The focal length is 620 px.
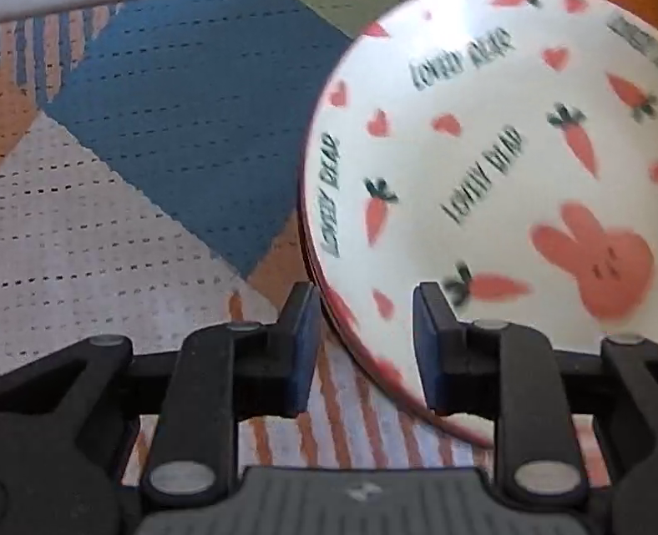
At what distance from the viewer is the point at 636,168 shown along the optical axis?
0.834 ft

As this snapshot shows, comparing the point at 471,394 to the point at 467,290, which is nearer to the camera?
the point at 471,394

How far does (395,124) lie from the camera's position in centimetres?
24.5

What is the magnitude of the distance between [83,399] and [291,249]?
183 mm

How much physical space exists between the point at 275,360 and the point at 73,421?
3.9 centimetres

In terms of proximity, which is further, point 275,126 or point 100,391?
point 275,126

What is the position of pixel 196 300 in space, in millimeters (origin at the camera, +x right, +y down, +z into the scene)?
(-54, 14, 253)

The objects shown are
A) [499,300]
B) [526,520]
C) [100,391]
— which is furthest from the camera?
[499,300]

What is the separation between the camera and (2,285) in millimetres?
248

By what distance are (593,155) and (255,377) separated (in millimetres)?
213

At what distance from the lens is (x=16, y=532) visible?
54 mm

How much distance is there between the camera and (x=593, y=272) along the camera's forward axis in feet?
0.799

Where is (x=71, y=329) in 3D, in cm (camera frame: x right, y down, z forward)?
(-10.8, 2.9, 24.6)

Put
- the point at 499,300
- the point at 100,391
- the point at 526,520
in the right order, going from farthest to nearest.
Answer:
the point at 499,300 → the point at 100,391 → the point at 526,520

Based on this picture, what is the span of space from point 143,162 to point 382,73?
0.370 ft

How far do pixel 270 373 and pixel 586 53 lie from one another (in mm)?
233

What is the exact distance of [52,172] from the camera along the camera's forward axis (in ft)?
0.856

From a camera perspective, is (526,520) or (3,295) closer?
(526,520)

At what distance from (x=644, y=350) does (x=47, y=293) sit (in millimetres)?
233

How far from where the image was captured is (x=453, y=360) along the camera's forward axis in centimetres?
10.5

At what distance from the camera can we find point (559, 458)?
2.63 inches

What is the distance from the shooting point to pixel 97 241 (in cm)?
25.5

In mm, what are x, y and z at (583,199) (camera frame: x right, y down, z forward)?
(109, -27, 251)
